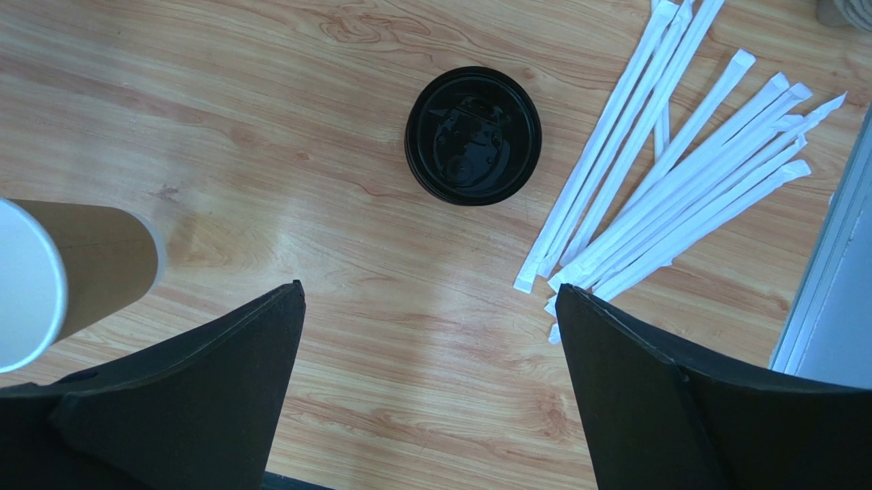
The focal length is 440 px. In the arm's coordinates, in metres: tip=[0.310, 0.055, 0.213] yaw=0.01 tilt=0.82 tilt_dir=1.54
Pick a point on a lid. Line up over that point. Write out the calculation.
Lid: at (472, 135)
Where the gripper would land: (422, 249)
Error right in the image ≈ 0.034 m
Error up in the image ≈ 0.081 m
Image right, in the arm's axes = (cos(yaw), sin(yaw)) = (cos(0.01), sin(0.01)) = (1.000, 0.010)
Image up, in the arm's axes = (-sin(yaw), cos(yaw)) = (-0.010, 1.000)
Move = error right × image right + error up × image up = 0.034 × (1.000, 0.010) + 0.081 × (-0.010, 1.000) = (0.033, 0.081) m
New position = tip + move = (0.310, 0.055) + (0.033, 0.081) = (0.343, 0.136) m
Length of the move = √(0.033² + 0.081²) = 0.087 m
Lined up before the move (within 0.02 m)? 0.087 ≥ 0.02, so no
